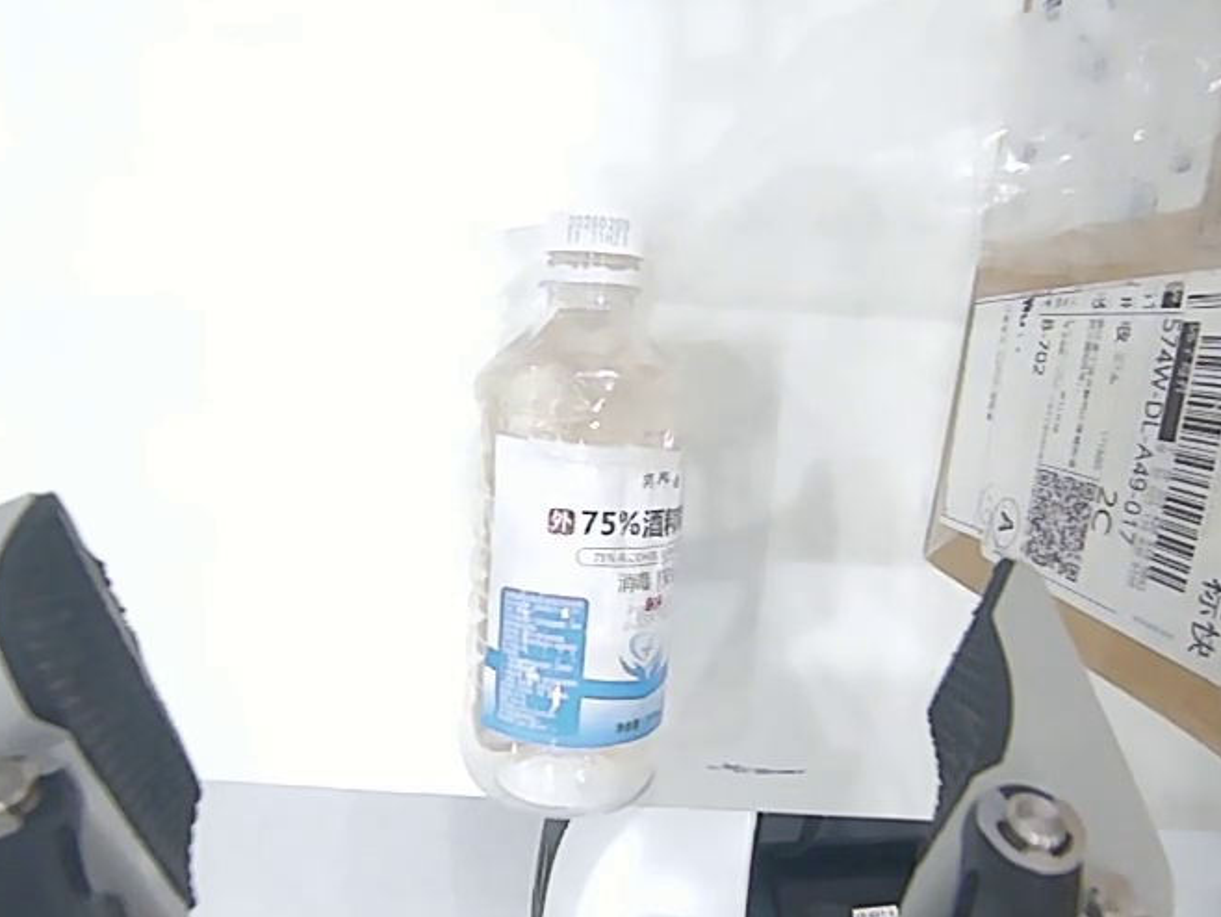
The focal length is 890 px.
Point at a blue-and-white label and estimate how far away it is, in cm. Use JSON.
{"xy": [581, 548], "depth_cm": 25.1}
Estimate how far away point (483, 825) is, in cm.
104.1
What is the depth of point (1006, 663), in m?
0.110
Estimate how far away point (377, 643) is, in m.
0.325
